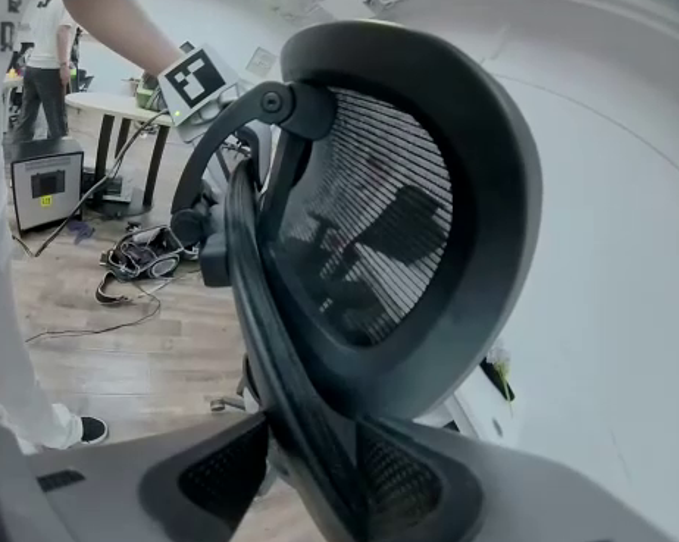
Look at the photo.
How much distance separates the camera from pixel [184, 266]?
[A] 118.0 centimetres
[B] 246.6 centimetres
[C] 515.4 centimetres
A
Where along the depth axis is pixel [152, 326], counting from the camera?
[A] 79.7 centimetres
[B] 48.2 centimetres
A
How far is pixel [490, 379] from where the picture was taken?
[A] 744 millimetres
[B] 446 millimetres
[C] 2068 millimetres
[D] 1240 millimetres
A
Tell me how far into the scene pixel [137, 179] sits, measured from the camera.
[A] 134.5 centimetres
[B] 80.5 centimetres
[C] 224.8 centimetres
A
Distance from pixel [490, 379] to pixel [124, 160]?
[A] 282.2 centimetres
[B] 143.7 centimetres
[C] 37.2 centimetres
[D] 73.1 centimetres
A
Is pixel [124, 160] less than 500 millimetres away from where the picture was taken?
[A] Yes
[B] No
B
